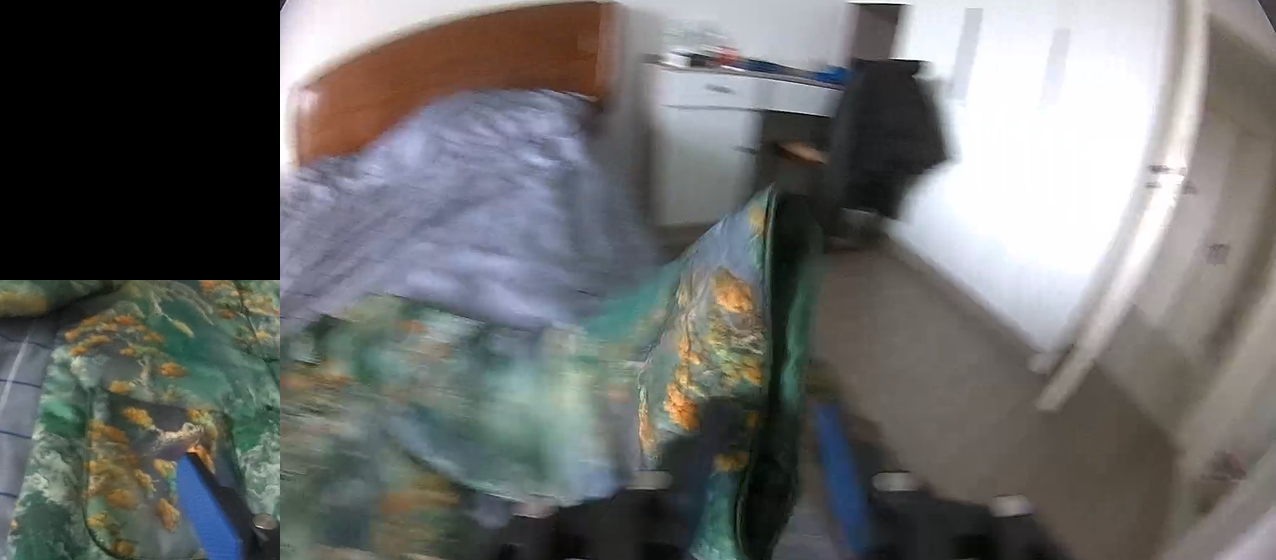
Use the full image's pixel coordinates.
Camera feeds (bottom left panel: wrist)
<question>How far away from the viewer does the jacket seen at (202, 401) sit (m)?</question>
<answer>~0.299 metres</answer>
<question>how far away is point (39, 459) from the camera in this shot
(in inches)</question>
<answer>~8.2 inches</answer>
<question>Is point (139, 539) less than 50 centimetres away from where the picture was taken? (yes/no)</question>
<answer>yes</answer>
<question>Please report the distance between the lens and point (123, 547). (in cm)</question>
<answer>~19.5 centimetres</answer>
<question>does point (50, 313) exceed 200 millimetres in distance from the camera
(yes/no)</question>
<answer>yes</answer>
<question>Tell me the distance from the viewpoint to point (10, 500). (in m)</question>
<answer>~0.209 metres</answer>
